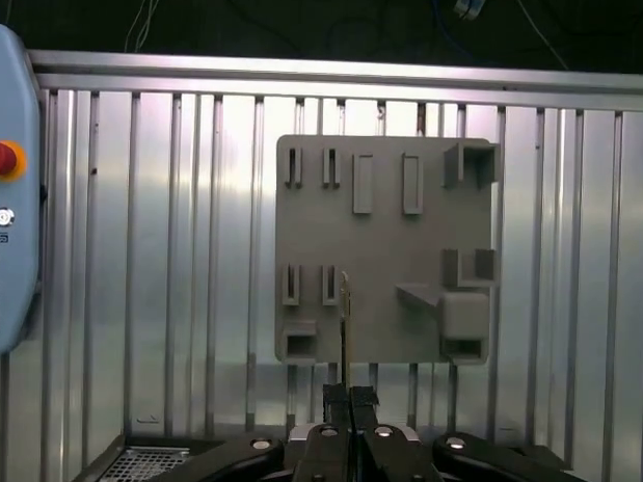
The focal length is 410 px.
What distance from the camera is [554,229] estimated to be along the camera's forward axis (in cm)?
40.7

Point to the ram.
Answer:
(346, 314)

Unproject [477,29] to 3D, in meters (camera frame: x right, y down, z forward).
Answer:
(0.472, -0.641, 1.245)

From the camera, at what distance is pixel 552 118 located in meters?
0.408

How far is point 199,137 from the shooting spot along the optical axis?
0.400m

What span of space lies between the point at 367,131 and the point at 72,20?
1280mm

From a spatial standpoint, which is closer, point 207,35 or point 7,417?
point 7,417

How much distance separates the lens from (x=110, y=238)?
39.6cm

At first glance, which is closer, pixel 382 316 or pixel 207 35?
pixel 382 316

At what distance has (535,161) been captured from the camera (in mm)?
408

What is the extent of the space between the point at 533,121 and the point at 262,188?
27.7 centimetres

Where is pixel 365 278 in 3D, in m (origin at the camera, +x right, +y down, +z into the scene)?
(0.042, 0.036, 0.394)

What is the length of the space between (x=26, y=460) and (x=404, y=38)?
1.293 metres

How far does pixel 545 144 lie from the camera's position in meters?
0.408

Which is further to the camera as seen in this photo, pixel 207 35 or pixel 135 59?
pixel 207 35

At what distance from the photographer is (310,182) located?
15.50 inches

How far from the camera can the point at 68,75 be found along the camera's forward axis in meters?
0.396

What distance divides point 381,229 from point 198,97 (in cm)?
21.9
